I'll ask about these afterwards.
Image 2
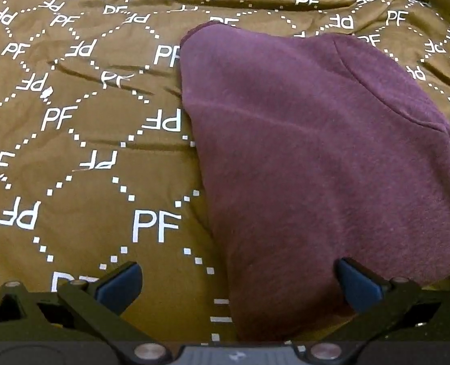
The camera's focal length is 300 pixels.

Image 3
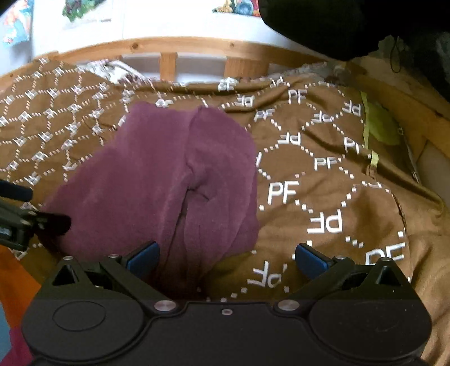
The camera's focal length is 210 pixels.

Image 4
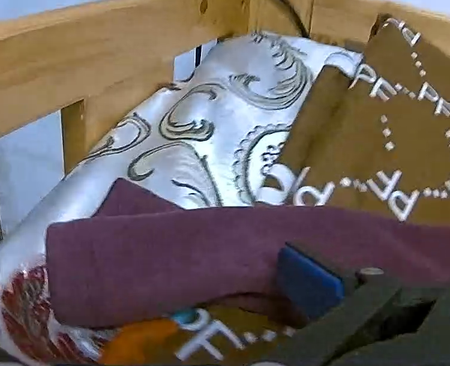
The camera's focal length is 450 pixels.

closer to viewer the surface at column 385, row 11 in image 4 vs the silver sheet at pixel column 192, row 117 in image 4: the silver sheet at pixel column 192, row 117 in image 4
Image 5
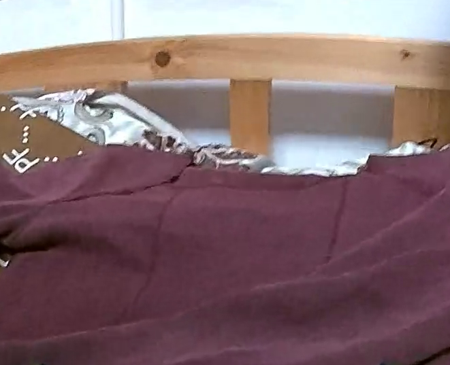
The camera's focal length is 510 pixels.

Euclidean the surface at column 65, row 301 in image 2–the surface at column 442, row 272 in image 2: 7.4 inches
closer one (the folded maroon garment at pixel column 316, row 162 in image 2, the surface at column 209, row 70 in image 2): the folded maroon garment at pixel column 316, row 162 in image 2
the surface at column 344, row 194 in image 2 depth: 6.2 inches
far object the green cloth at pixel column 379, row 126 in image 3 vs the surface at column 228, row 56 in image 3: the surface at column 228, row 56 in image 3
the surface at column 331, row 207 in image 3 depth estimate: 7.3 inches
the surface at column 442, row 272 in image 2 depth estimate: 5.4 inches
